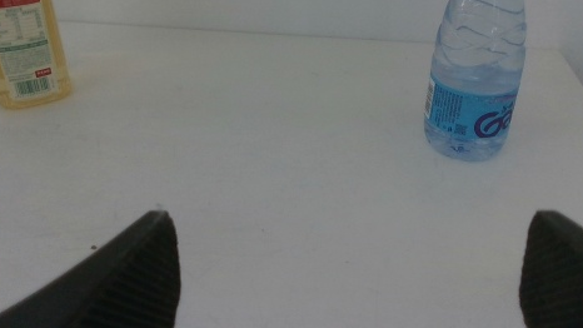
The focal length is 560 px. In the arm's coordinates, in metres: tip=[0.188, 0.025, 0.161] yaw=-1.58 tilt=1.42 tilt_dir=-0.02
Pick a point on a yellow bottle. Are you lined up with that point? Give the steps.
Yellow bottle: pixel (8, 9)
Where the gripper would land if it went straight down: below the picture
Gap right in the picture ~ -0.243 m
Gap up in the picture ~ 0.325 m
Picture right, in the arm's axes = (cos(yaw), sin(yaw)) = (cos(-1.58), sin(-1.58)) = (-0.009, -1.000)
Picture up, in the arm's axes = (-sin(yaw), cos(yaw)) = (1.000, -0.009)
Move = gap right * picture right + gap up * picture up = -0.243 * (-0.009, -1.000) + 0.325 * (1.000, -0.009) = (0.327, 0.240) m
Goal = tip + move = (0.188, 0.025) + (0.327, 0.240) = (0.515, 0.265) m
Length of the move = sqrt(0.327**2 + 0.240**2) = 0.406 m
Lined up (within 0.02 m)? 0.406 >= 0.02, so no
